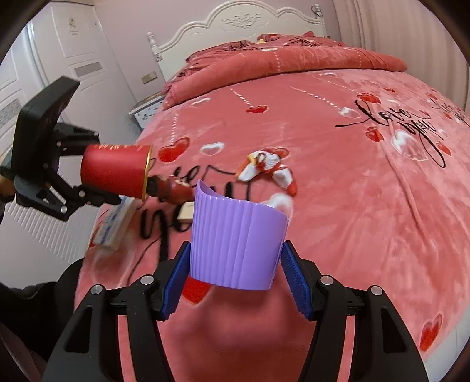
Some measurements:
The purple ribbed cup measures 5.4 cm across.
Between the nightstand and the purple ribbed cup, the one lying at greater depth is the nightstand.
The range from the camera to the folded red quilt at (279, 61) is 60.4 cm.
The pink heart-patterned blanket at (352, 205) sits 18.3 cm from the camera.
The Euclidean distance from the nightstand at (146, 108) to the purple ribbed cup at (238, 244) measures 170.9 cm.
